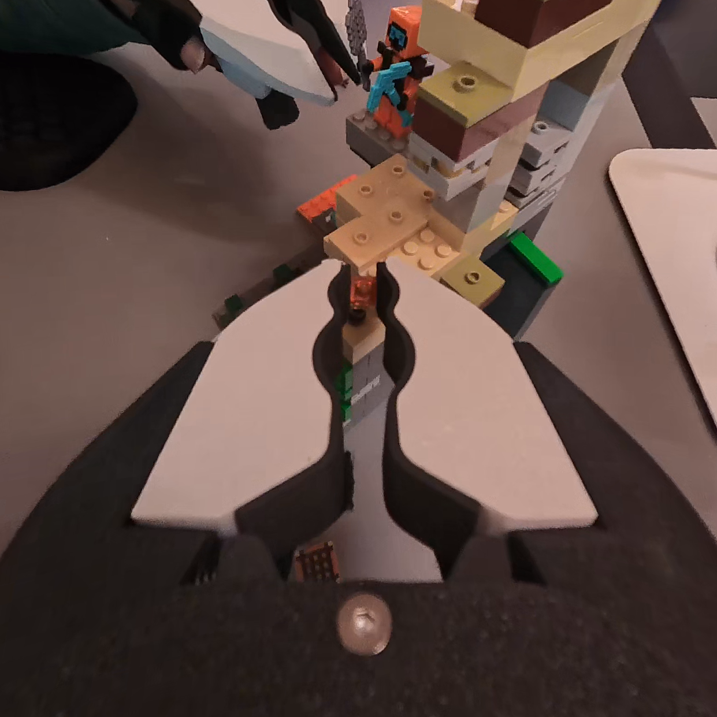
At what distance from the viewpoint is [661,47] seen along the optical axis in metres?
0.370

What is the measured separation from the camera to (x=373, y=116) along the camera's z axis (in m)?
0.184

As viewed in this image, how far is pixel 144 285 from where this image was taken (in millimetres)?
262

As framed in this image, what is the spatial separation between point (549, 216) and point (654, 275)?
2.73 inches

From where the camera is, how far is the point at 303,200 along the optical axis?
0.291m

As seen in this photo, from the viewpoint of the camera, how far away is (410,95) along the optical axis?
0.525 feet

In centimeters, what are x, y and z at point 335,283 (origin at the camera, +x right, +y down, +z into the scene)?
(-0.5, -2.0, 11.4)

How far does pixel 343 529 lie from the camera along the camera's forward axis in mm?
212

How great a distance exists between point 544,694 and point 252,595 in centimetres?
3.1

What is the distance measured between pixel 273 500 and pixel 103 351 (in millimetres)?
214

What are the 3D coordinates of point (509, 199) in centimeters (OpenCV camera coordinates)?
(5.7, -6.1, 16.5)

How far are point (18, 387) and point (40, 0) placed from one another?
0.236 m

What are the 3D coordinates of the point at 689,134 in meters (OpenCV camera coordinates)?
(0.248, -0.170, 0.322)

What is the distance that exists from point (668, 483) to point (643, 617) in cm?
2.1

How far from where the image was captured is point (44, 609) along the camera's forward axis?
5.9 cm

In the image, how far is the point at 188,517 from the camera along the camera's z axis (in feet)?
0.223

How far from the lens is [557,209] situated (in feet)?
0.950
